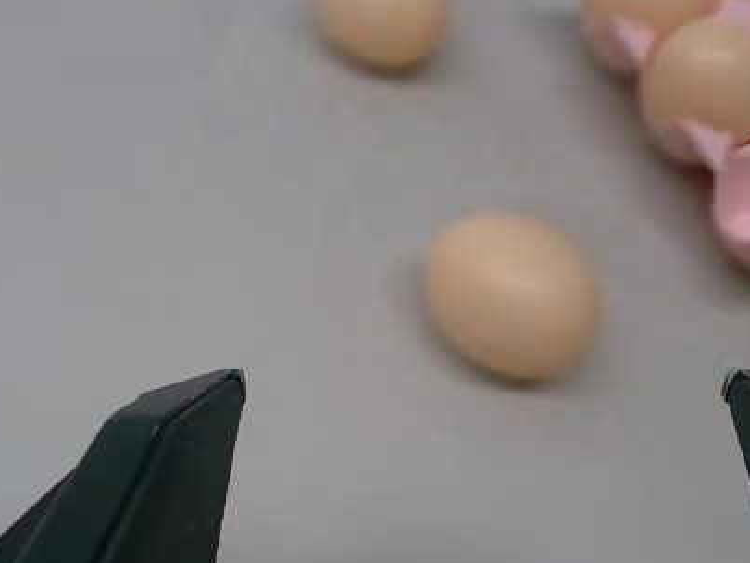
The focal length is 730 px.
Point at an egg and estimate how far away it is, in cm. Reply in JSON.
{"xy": [513, 295], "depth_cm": 16.9}
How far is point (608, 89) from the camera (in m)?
0.257
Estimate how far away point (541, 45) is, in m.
0.262
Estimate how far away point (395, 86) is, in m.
0.239
